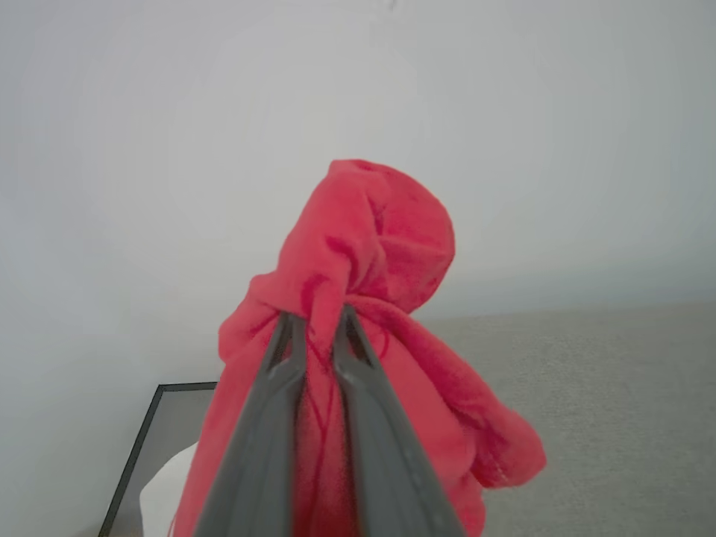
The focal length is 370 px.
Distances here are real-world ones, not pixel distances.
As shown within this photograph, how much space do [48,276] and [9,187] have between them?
12.7 cm

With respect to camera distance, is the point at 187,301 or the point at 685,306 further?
the point at 187,301

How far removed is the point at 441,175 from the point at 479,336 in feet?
0.641

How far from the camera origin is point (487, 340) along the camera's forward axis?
0.442 m

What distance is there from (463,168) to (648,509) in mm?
351

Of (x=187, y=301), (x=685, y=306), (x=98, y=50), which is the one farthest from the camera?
(x=187, y=301)

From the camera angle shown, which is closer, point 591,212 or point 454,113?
point 454,113

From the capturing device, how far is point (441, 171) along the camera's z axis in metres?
0.438

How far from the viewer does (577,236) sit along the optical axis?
0.502 m

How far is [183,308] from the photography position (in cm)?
61.0

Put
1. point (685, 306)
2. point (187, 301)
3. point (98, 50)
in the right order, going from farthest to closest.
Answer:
1. point (187, 301)
2. point (685, 306)
3. point (98, 50)

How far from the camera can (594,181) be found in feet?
1.466

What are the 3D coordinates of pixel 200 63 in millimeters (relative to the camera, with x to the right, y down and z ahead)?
(-162, -213, 354)

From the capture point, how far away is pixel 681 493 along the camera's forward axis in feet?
1.001

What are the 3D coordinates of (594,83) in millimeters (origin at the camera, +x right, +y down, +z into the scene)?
(232, -182, 370)

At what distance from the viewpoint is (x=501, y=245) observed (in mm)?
515

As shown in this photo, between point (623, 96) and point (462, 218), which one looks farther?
point (462, 218)

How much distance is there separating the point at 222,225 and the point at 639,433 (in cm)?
51.1

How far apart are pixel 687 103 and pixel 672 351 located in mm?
255

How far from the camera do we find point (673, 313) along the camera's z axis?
1.448ft

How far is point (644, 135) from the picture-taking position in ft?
1.334

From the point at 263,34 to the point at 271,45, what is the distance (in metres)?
0.012

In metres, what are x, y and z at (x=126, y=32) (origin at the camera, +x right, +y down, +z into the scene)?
(-0.232, -0.238, 0.332)
